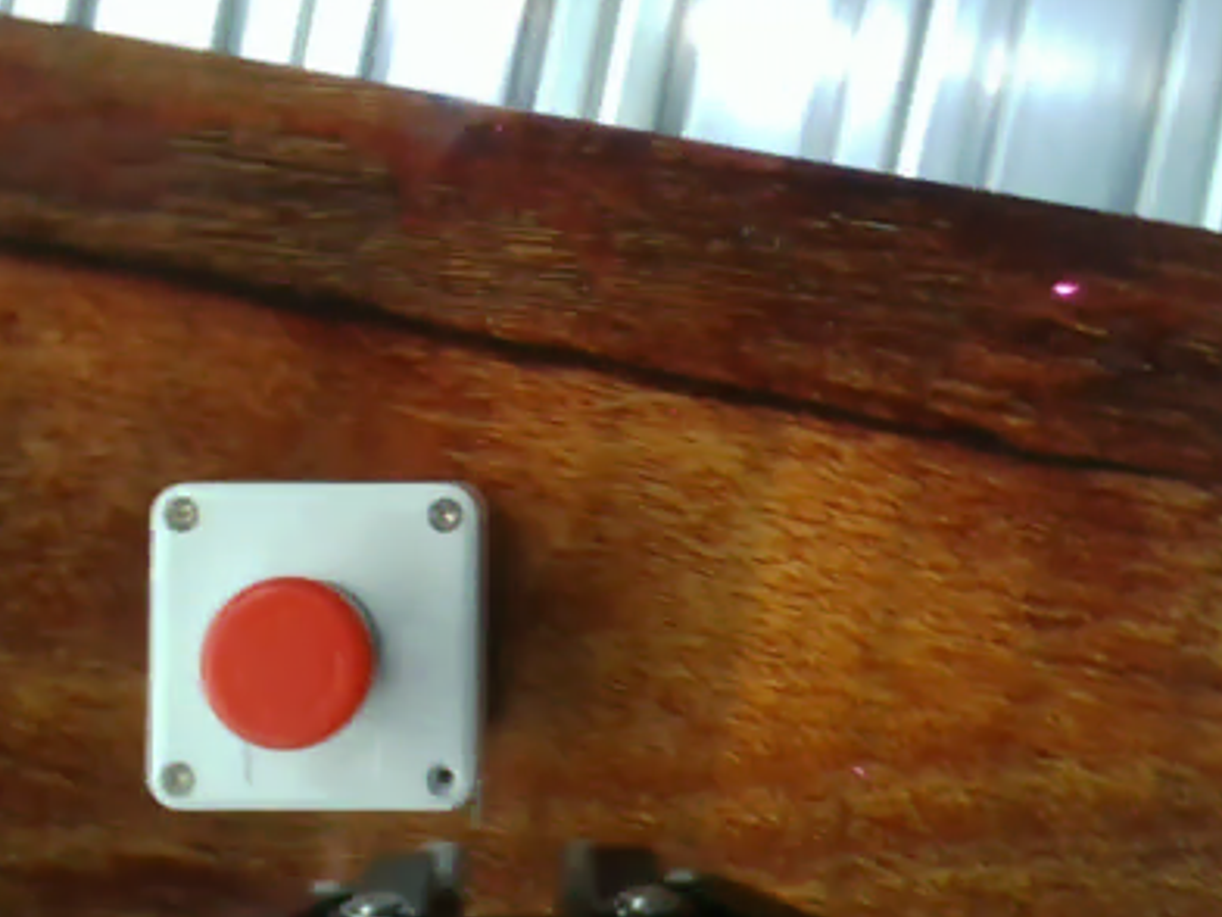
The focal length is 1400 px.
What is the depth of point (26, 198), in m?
0.375
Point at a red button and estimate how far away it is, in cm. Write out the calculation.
Location: (288, 650)
Endpoints: (288, 578), (288, 750)
Size in the image = 750 - 578 = 172 px
True size ≈ 3.4 cm
Distance = focal length · true size / size in the image = 1400 · 3.4 / 172 = 27.7 cm
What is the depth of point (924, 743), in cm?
36.9
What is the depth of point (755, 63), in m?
0.371
